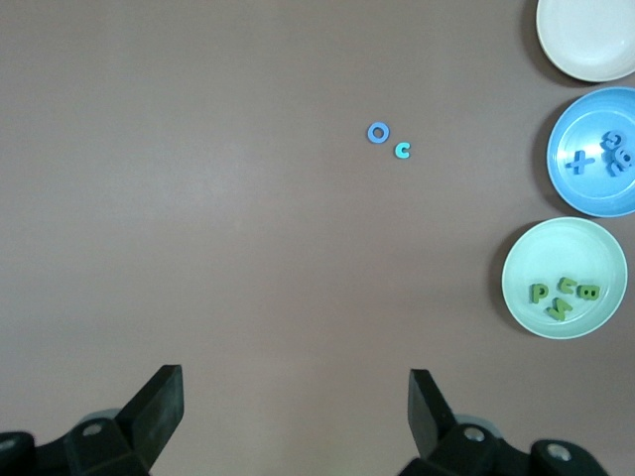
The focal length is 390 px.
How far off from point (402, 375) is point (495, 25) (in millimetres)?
590

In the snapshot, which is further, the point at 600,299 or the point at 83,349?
the point at 83,349

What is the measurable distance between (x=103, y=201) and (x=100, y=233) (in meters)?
0.054

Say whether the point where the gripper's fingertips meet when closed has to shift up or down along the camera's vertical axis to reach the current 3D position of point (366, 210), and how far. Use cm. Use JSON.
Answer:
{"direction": "up", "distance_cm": 11.4}

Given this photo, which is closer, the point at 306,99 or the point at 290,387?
the point at 306,99

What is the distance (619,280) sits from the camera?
0.611 metres

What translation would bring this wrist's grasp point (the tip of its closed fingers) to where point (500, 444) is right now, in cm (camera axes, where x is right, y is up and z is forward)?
(5.9, 0.8, -6.2)

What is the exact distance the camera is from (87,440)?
0.100 meters

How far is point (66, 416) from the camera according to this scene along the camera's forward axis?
2.255ft

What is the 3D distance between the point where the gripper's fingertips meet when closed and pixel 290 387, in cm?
54.1

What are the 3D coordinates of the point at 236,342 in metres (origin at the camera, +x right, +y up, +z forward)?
(-0.145, -0.174, 0.664)

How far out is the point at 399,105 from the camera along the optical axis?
0.616 m

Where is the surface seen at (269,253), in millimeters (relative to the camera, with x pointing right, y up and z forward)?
(-86, -19, 646)

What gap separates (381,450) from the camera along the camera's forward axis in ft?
2.214

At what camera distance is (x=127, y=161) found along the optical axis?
63.8 cm

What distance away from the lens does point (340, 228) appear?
0.639 metres

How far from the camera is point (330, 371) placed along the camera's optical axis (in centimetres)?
66.4

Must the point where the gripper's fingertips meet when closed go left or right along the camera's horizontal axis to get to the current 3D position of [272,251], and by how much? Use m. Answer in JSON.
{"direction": "left", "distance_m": 0.071}

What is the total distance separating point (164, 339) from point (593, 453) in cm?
77.2

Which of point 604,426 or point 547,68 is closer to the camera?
point 547,68

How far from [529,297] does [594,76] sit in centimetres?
35.6

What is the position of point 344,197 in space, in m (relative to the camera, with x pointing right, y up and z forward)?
(0.040, 0.073, 0.633)

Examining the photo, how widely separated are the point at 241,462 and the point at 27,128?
2.245 feet

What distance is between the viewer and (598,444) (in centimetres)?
66.0

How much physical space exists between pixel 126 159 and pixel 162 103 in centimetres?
11.0
